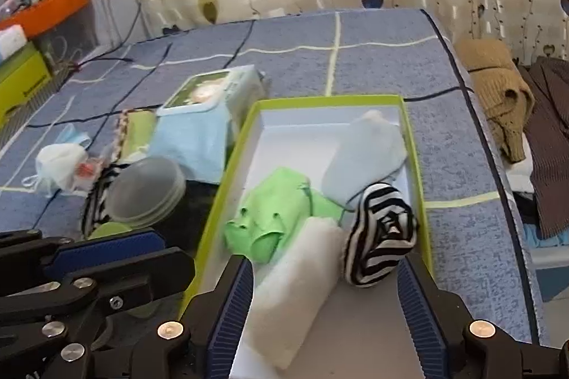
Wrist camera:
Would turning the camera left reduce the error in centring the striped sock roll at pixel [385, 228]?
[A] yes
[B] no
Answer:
B
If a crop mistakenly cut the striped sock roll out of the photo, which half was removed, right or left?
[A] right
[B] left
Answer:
A
